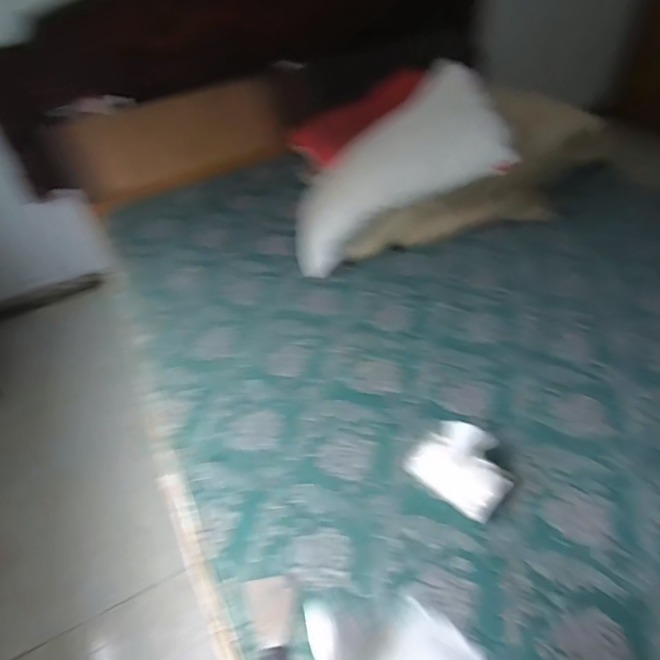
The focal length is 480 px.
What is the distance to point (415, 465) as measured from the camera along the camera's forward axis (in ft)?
3.02

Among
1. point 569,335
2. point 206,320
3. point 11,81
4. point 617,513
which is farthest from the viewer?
point 11,81

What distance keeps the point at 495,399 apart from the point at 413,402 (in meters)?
0.18

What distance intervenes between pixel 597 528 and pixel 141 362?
3.449 ft

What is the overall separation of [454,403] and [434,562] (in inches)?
13.80

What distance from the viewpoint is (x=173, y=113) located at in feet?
5.72

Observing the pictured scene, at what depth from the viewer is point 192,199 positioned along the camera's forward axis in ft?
5.69

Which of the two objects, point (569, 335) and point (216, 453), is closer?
point (216, 453)

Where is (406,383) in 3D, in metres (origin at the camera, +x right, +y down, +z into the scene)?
(0.176, 0.122, 1.113)

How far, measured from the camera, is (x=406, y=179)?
131.4 centimetres

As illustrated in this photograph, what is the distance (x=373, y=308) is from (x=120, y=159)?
114.0cm

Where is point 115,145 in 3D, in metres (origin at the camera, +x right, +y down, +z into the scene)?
(-0.772, -0.663, 1.743)

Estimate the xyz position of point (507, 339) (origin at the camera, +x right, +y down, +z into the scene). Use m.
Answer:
(0.430, 0.024, 1.177)

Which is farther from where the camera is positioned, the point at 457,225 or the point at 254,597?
the point at 457,225

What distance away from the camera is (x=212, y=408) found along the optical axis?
3.586ft

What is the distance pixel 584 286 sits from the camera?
4.236 feet

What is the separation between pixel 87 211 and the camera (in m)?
1.70

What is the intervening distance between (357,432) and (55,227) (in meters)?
1.35

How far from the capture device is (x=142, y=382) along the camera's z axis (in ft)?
3.83

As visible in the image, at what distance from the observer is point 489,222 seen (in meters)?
1.53

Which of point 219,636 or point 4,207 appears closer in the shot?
point 219,636

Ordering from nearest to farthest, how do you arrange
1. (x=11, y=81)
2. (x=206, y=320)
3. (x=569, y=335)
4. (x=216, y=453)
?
(x=216, y=453), (x=569, y=335), (x=206, y=320), (x=11, y=81)

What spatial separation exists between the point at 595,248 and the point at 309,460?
1.01 meters
